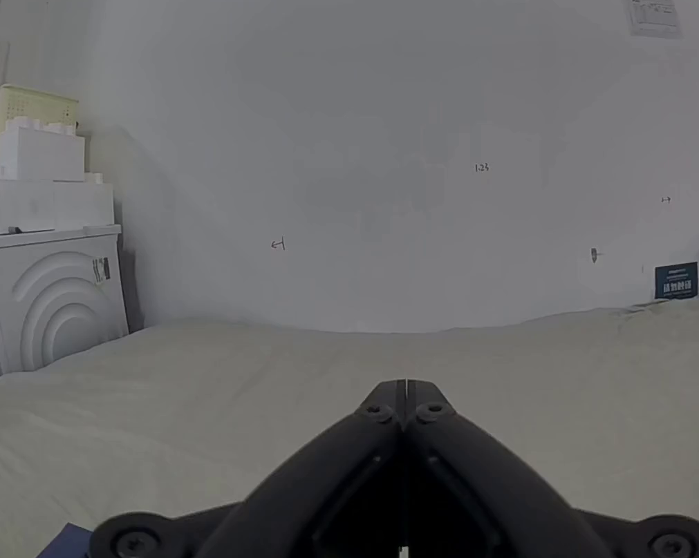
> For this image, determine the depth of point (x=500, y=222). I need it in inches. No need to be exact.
About 42 in
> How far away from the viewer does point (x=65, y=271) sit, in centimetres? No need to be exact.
About 102 cm
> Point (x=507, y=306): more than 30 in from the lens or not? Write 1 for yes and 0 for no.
1
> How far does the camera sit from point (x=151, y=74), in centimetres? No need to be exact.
About 126 cm
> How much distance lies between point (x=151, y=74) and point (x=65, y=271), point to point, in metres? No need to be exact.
About 0.80 m
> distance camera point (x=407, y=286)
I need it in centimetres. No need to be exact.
About 117 cm
